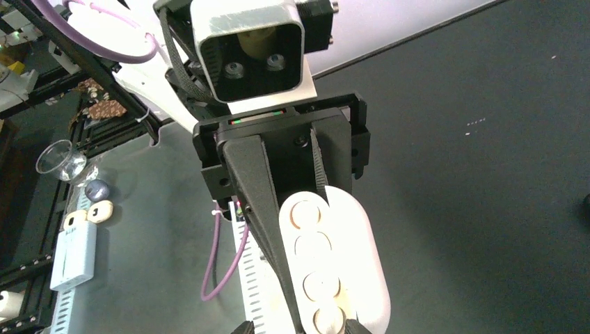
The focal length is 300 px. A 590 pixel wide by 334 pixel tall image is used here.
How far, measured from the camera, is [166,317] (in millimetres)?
489

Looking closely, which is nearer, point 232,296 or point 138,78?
point 138,78

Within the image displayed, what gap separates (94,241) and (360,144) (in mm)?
640

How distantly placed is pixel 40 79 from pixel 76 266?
873 mm

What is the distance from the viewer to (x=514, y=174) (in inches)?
17.74

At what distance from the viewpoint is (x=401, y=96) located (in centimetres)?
59.1

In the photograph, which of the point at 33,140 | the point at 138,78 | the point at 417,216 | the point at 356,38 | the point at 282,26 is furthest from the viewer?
the point at 33,140

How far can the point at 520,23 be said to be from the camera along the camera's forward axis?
60.3 cm

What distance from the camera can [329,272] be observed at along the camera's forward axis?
0.420ft

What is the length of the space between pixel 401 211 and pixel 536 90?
0.324 meters

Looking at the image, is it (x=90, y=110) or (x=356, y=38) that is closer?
(x=356, y=38)

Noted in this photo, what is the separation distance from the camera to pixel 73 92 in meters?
1.008

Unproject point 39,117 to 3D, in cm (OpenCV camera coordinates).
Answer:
(-83.4, -16.8, 98.5)

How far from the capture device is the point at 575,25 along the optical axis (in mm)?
561

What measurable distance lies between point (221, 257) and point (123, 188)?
1.068 feet

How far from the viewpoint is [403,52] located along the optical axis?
654 millimetres

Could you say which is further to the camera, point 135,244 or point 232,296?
point 135,244

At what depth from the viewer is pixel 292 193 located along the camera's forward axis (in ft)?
0.588

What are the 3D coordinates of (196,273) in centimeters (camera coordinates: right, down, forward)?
(-16.3, 18.1, 51.5)

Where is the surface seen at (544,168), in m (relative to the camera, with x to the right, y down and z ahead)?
(0.375, 0.001, 0.442)

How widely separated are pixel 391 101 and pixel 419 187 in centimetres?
19.4

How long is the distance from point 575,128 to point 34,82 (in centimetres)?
149.7

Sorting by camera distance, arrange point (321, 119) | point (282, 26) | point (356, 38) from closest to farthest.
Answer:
point (282, 26) → point (321, 119) → point (356, 38)
